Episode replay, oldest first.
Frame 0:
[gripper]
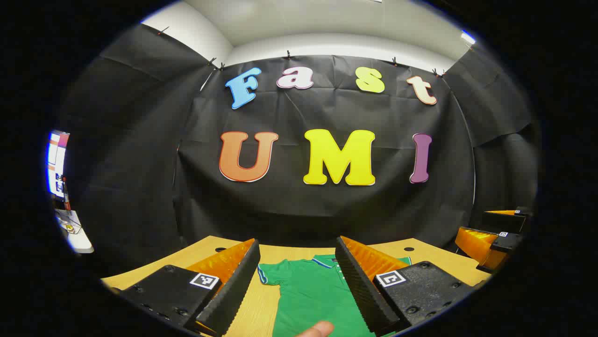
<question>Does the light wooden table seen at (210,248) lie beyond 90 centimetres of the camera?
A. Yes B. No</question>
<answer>B</answer>
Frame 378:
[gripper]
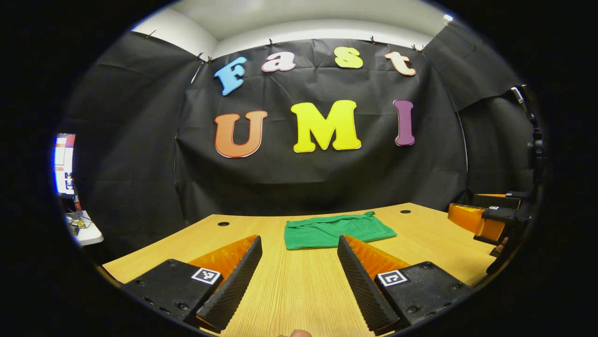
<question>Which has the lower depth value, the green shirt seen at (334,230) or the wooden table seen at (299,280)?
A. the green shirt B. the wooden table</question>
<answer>B</answer>
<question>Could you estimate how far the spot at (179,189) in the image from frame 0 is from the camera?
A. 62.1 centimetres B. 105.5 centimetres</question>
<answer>A</answer>
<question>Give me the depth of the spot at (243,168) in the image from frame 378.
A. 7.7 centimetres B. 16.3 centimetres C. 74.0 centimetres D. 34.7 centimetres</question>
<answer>C</answer>
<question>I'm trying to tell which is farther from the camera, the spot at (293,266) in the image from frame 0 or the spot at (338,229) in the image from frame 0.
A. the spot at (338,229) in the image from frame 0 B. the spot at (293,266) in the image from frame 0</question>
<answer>A</answer>
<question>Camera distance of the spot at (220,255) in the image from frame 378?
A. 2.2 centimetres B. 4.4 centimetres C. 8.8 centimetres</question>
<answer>C</answer>
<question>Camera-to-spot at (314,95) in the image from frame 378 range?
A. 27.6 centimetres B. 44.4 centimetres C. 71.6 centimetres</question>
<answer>C</answer>
